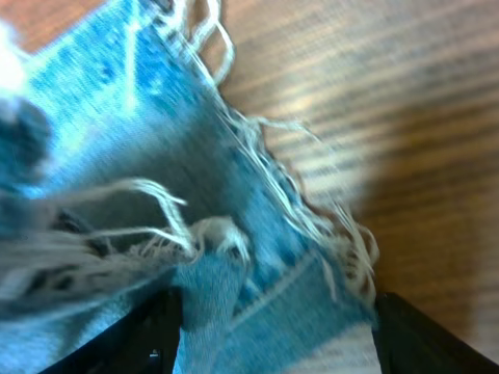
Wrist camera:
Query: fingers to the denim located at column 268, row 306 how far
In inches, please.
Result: 0.4 in
